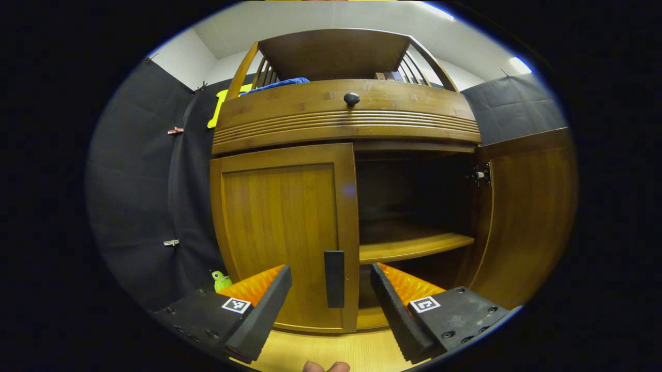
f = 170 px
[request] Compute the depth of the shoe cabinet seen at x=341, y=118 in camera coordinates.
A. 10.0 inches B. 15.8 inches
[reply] A
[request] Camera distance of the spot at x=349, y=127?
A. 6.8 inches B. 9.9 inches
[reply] B
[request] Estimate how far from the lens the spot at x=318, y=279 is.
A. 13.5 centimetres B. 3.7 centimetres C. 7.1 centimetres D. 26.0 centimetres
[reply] D
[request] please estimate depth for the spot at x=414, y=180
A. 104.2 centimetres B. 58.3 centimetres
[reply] B
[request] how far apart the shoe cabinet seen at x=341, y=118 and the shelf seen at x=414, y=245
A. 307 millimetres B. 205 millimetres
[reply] A
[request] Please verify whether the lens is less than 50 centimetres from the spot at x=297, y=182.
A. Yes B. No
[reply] A
